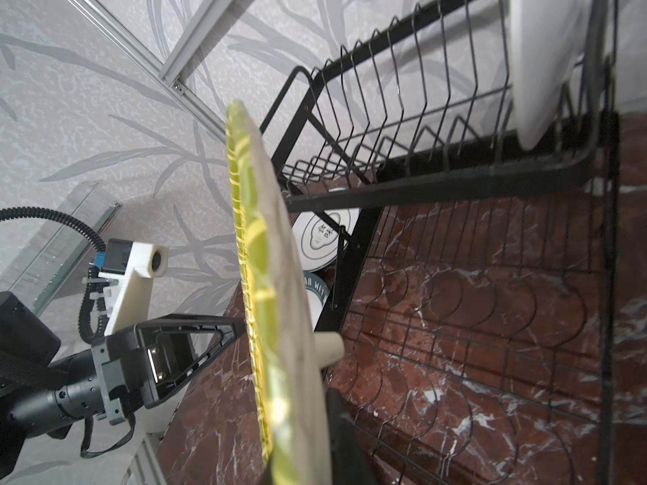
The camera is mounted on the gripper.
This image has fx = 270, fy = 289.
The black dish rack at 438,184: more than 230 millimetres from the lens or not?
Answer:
No
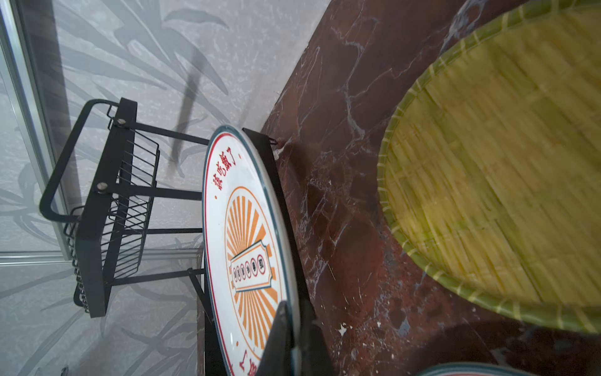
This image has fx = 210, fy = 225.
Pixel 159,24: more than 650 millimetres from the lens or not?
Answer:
No
